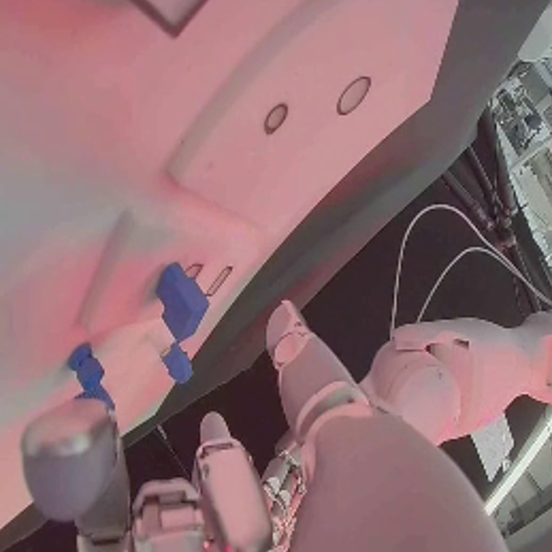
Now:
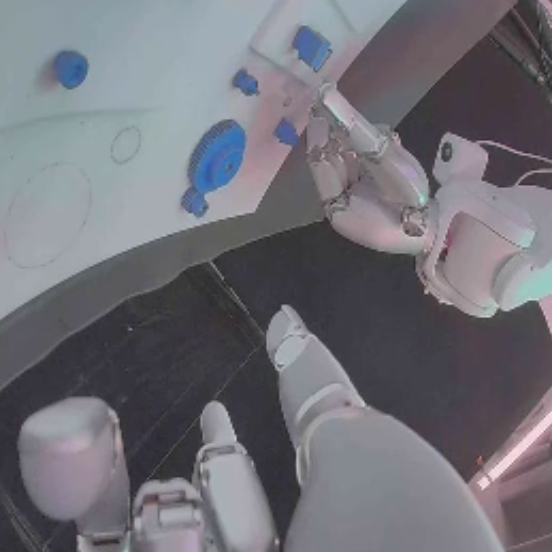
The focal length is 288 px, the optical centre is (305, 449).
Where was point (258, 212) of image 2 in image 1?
[161, 407]
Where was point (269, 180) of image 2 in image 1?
[168, 386]
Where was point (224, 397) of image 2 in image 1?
hidden
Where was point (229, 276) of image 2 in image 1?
hidden
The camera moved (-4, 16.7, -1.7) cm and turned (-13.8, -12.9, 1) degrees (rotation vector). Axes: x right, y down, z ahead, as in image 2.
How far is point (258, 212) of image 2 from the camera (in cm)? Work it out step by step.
Match in image 1: (161, 407)
Lens distortion: too large to triangulate
Depth by eye ~ 39.0 cm
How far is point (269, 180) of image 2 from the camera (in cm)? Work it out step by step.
Match in image 1: (168, 386)
Lens distortion: too large to triangulate
Depth by eye ~ 33.1 cm
